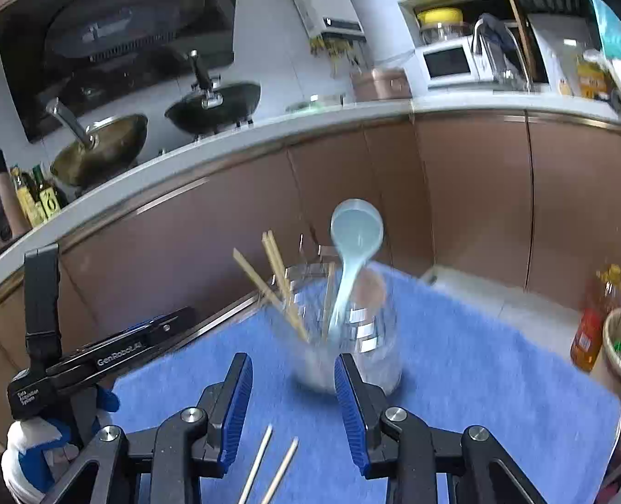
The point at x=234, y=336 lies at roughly 481 mm from the camera.
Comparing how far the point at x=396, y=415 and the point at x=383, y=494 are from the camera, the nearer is the point at x=396, y=415.
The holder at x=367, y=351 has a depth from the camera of 263 mm.
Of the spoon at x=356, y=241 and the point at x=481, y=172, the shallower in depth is the spoon at x=356, y=241.
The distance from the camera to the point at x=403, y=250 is 1062 mm.
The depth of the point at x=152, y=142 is 961 mm.
